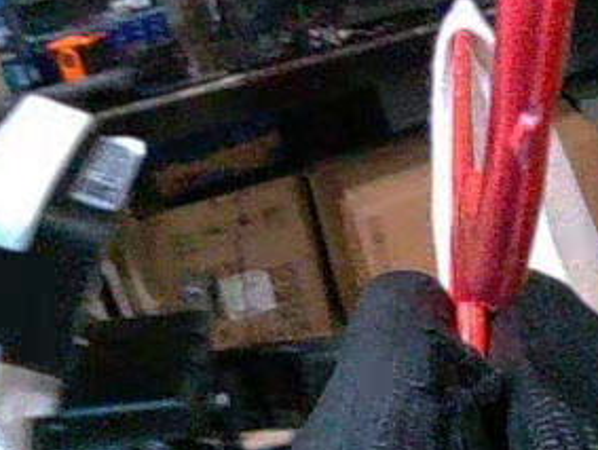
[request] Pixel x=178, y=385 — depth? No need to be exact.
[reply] 21 cm
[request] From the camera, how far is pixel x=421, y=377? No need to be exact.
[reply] 7 cm
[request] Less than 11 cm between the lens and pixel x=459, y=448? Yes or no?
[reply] Yes
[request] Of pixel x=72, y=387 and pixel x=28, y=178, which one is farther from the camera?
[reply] Pixel x=72, y=387
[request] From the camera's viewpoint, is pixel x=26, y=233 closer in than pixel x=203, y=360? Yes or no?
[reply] Yes
